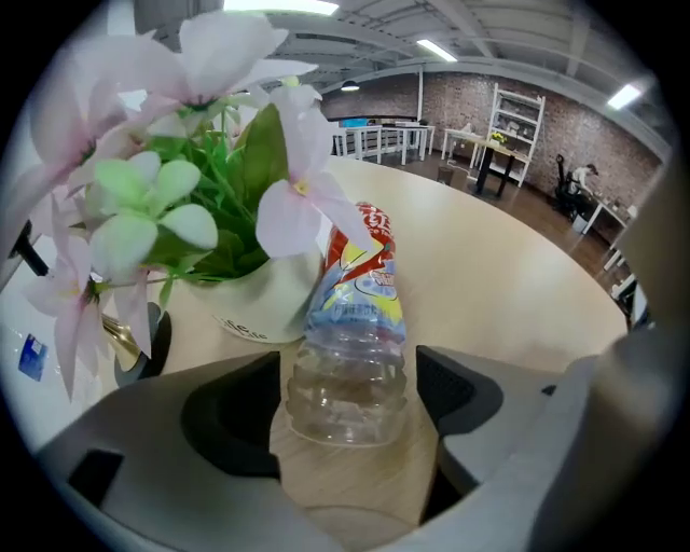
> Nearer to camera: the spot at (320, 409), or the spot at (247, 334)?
Out of the spot at (320, 409) and the spot at (247, 334), closest to the camera is the spot at (320, 409).
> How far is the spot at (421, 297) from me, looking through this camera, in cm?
The range from the camera to the spot at (421, 297) is 14.7 cm.
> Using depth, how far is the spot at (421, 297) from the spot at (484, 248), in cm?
The segment joining the spot at (421, 297) and the spot at (484, 248) has a length of 13.1 cm.
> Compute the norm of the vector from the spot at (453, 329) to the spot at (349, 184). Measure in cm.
Taking depth into account, the spot at (453, 329) and the spot at (349, 184) are 33.5 cm apart.
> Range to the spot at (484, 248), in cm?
Along the camera's viewing axis, the spot at (484, 248) is 17.9 cm out.
